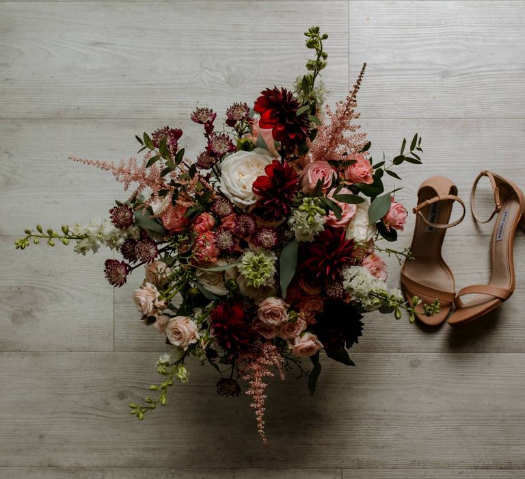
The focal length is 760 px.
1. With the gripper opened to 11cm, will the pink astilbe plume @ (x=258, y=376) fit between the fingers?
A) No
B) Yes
B) Yes
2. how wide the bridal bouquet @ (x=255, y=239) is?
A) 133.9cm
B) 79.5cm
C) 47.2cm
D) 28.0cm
C) 47.2cm
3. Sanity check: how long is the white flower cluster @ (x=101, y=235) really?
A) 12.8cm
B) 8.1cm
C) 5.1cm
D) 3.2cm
B) 8.1cm
